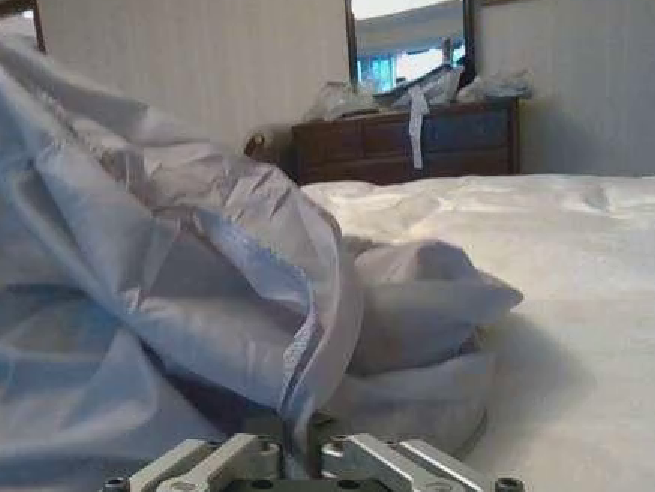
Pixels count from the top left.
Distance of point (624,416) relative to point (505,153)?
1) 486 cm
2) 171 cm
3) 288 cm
3) 288 cm
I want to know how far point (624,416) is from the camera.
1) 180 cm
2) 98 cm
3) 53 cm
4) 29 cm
4) 29 cm
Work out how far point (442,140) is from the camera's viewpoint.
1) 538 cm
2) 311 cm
2) 311 cm
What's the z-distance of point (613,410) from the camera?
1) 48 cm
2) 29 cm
2) 29 cm
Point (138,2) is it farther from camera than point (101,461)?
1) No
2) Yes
2) Yes
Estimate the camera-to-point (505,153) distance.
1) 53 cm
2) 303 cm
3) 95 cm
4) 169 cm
2) 303 cm
